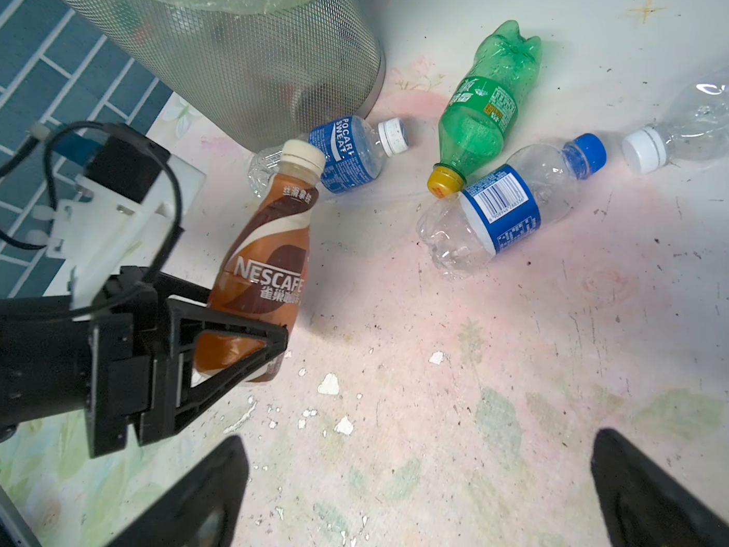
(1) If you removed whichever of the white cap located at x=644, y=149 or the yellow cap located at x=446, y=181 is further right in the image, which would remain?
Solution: the yellow cap
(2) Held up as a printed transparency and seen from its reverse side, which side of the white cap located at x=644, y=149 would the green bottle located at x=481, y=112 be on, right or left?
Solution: right
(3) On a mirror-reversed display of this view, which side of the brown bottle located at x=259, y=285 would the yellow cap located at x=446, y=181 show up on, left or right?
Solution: left
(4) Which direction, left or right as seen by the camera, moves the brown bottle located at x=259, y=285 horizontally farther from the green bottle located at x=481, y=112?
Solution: left
